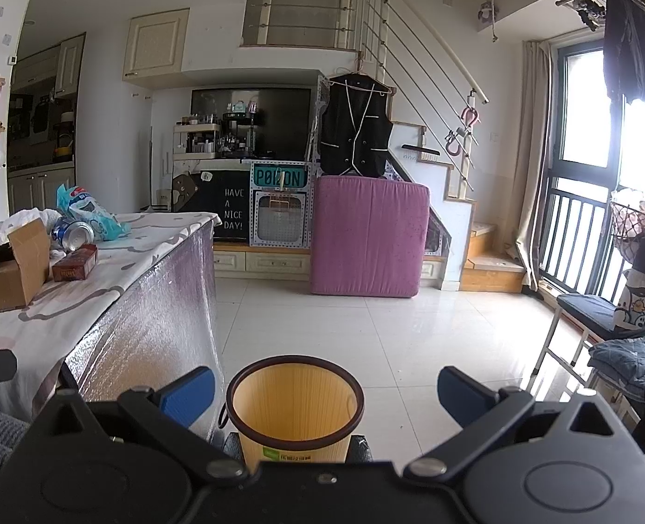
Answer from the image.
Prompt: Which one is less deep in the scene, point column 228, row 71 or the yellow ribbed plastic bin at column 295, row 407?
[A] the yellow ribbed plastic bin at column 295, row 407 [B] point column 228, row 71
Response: [A]

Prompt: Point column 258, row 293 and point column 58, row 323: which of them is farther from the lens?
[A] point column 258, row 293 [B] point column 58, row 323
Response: [A]

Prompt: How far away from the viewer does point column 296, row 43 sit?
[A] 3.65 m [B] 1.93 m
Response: [B]

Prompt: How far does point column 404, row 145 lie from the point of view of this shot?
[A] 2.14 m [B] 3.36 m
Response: [A]

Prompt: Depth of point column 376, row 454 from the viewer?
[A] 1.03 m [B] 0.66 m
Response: [A]

